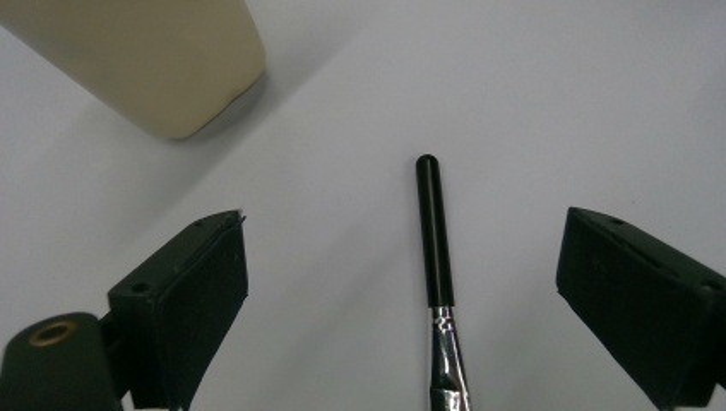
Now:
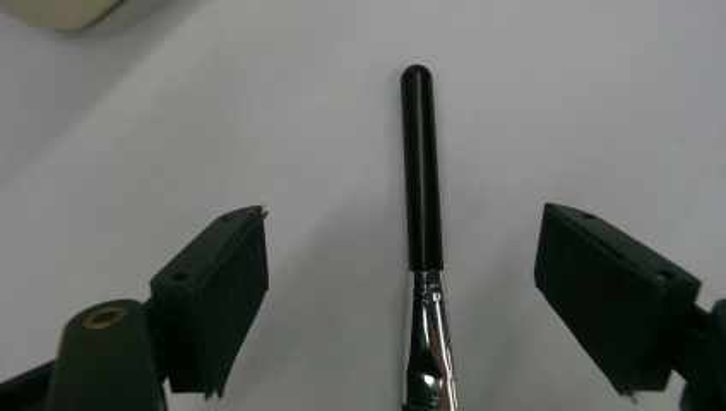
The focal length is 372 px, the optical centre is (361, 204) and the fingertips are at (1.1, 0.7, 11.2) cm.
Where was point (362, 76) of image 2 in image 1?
[386, 163]
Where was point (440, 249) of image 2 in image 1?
[452, 289]
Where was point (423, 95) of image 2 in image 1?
[432, 173]
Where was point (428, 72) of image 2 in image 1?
[436, 160]
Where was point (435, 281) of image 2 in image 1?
[449, 314]
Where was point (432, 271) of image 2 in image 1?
[446, 307]
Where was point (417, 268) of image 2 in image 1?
[434, 305]
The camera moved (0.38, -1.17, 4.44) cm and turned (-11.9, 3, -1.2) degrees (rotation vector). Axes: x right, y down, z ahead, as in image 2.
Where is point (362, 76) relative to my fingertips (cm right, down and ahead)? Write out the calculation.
In image 1: (386, 163)
Lens distortion: small
With the camera's turn undone = (386, 163) rotated by (11.9, -3, 1.2) degrees = (369, 82)
Disparity in x = 369 - 362 = 7 px, too small to triangulate
Estimated depth ≈ 14.3 cm
Right of the camera = (x - centre x) * depth / focal length = (362 - 361) * 14.3 / 372 = 0.0 cm
Down from the camera = (y - centre y) * depth / focal length = (76 - 204) * 14.3 / 372 = -4.9 cm
Offset = (right, down, depth) - fingertips = (0.0, -4.9, 14.3) - (1.1, 0.7, 11.2) = (-1.1, -5.6, 3.1) cm
Is that point where the fingertips would close? no
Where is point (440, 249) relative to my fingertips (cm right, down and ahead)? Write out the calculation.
In image 1: (452, 289)
Lens distortion: small
With the camera's turn undone = (452, 289) rotated by (11.9, -3, 1.2) degrees = (429, 211)
Disparity in y = 211 - 249 = -38 px
Pixels from centre = 211 - 204 = 7 px
Depth = (focal length * move down - pixels from centre * move ahead) / disparity = (372 * (-1.17) - 7 * 4.44) / (-38) = (-435.24 - 31.08) / (-38) = -466.32 / (-38) = 12.3 cm
Right of the camera = (x - centre x) * depth / focal length = (440 - 361) * 12.3 / 372 = 2.6 cm
Down from the camera = (y - centre y) * depth / focal length = (249 - 204) * 12.3 / 372 = 1.5 cm
Offset = (right, down, depth) - fingertips = (2.6, 1.5, 12.3) - (1.1, 0.7, 11.2) = (1.5, 0.8, 1.1) cm
Is that point where the fingertips would close? maybe
